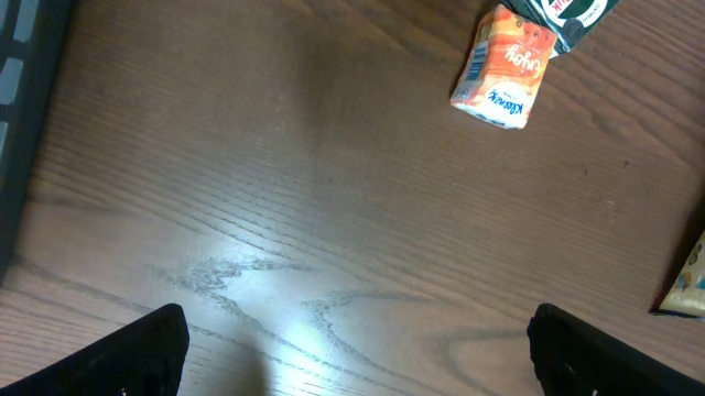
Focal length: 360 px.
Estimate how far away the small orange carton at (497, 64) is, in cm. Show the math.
Physical size: about 5.3 cm
Opposite edges: (470, 54), (540, 80)
Size in pixels = sqrt((540 - 470)^2 + (80 - 54)^2) = 75 px
Distance from the camera = focal length * physical size / size in pixels = 360 * 5.3 / 75 = 25.4 cm
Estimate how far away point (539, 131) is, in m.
0.296
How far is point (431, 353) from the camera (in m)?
0.310
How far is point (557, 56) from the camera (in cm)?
29.0
